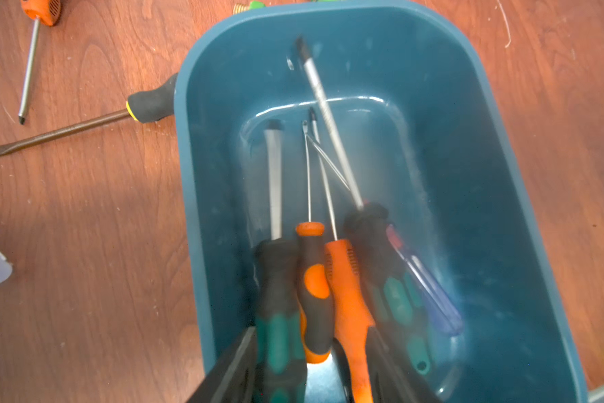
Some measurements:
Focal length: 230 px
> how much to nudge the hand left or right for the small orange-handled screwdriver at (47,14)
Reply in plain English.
The TCP must translate sideways to align with the small orange-handled screwdriver at (47,14), by 7.7 in to the left.
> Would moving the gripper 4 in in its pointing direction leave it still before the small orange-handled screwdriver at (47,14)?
yes
